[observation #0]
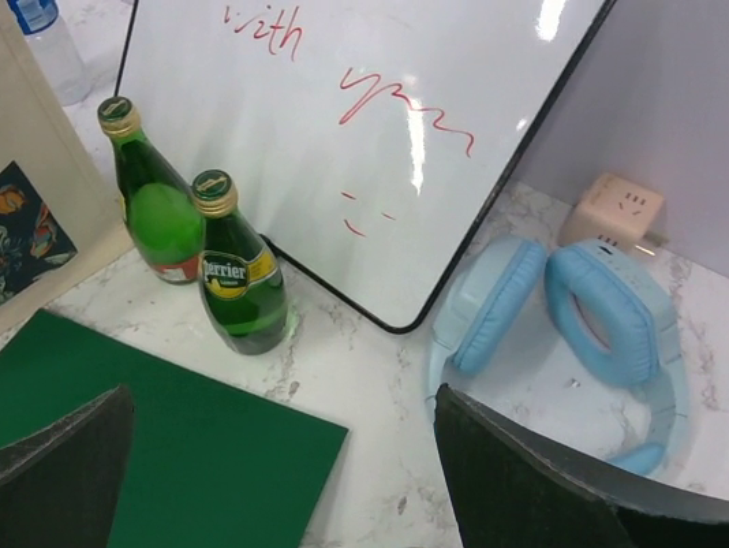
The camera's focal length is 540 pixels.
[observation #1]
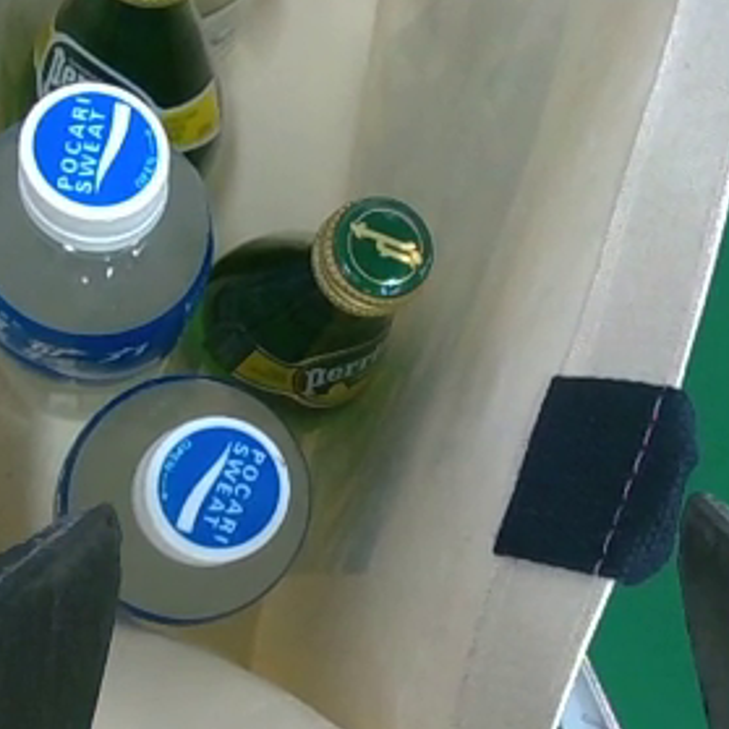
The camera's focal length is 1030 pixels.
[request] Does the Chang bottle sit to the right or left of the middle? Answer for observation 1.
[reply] left
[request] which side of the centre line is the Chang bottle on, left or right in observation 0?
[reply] left
